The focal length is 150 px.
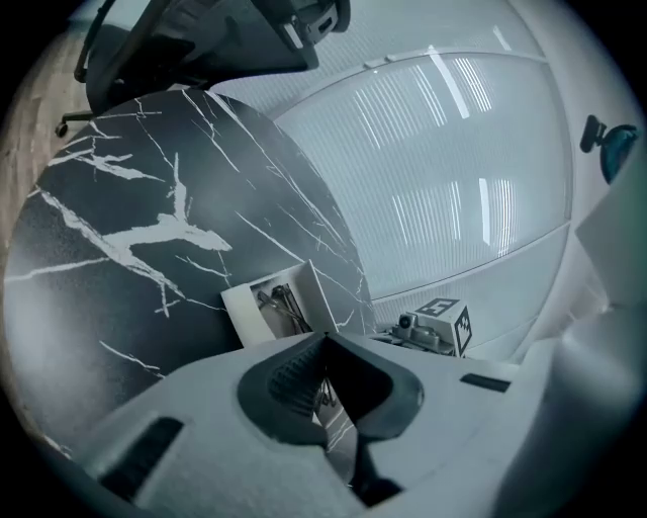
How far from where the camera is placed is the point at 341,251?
0.437 m

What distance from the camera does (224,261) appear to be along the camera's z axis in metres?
0.109

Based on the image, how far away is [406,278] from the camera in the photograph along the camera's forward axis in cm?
77.7

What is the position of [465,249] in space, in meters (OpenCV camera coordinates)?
(0.740, -0.039, 0.631)

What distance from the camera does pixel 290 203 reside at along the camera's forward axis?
245 mm

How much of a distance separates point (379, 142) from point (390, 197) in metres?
0.236

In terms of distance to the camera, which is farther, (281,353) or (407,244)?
(407,244)

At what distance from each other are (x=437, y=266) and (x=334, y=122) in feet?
2.775

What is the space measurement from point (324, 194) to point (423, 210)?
462 mm

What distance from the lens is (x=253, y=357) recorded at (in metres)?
0.065

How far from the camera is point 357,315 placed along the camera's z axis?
383 mm

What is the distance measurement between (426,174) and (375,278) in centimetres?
56.7

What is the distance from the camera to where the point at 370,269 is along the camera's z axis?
79.0 centimetres

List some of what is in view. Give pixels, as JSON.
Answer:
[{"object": "glasses", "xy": [280, 303]}]

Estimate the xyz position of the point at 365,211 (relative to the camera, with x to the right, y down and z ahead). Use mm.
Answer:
(185, -202, 656)

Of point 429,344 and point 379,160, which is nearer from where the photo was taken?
point 429,344

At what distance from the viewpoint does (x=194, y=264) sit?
8.6 cm

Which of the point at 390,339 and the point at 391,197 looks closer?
the point at 390,339
